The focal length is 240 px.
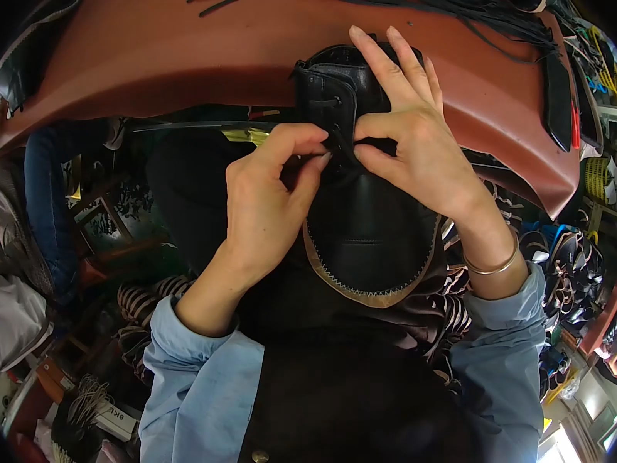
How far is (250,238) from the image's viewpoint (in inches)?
6.19

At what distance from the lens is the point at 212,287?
0.18m

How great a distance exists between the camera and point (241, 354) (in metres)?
0.18

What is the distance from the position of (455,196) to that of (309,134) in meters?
0.11

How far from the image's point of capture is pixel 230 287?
178 millimetres

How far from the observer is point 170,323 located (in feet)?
0.65

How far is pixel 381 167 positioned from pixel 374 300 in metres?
0.14

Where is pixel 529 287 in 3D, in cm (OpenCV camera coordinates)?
(21.3, 4.9, 14.8)

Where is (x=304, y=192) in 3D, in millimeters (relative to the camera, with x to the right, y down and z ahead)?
(-3, -28, 169)

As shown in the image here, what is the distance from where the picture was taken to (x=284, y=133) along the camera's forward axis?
0.454 ft

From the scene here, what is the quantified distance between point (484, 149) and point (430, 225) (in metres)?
0.21

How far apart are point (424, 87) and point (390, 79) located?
3.0 centimetres

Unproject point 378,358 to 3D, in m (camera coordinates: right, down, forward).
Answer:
(0.090, 0.162, 0.263)

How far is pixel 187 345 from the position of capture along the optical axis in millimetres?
193

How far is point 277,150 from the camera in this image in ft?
0.45

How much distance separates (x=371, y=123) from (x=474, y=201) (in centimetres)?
9.2

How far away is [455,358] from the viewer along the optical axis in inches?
8.29

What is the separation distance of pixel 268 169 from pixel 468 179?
135mm
